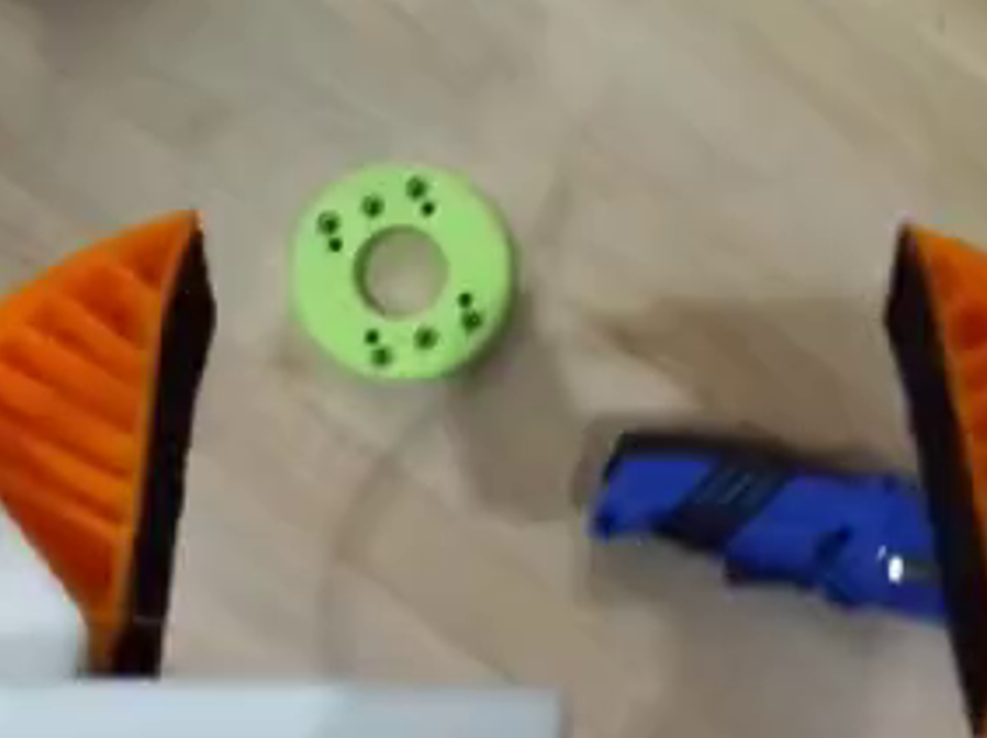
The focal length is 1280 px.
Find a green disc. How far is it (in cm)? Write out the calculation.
Pixel: (390, 201)
Edge pixels: (292, 272), (512, 272)
Apparent size = 512 − 292 = 220 px
Actual size ≈ 8.8 cm
Depth = focal length × actual size ÷ apparent size = 1280 × 8.8 ÷ 220 = 51.2 cm
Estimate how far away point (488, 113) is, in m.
0.54
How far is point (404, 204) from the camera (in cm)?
51.1
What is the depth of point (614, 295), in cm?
52.7
